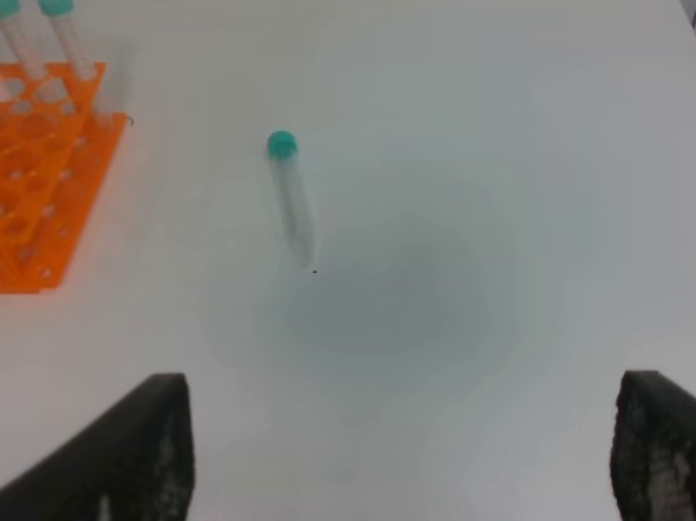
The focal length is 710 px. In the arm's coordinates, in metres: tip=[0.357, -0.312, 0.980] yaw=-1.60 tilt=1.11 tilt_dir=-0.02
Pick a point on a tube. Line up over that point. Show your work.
Tube: at (292, 200)
Spot straight below the gripper: below the image
Gap right in the image ~ -0.067 m
Gap up in the image ~ 0.294 m
Image right, in the arm's axes = (cos(yaw), sin(yaw)) = (cos(-1.60), sin(-1.60)) = (-0.029, -1.000)
Image up, in the arm's axes = (-sin(yaw), cos(yaw)) = (1.000, -0.029)
Move = gap right * image right + gap up * image up = -0.067 * (-0.029, -1.000) + 0.294 * (1.000, -0.029) = (0.296, 0.058) m
New position = tip + move = (0.357, -0.312) + (0.296, 0.058) = (0.653, -0.254) m
Length of the move = sqrt(0.296**2 + 0.058**2) = 0.302 m
Already lined up (within 0.02 m)? 0.302 >= 0.02, so no
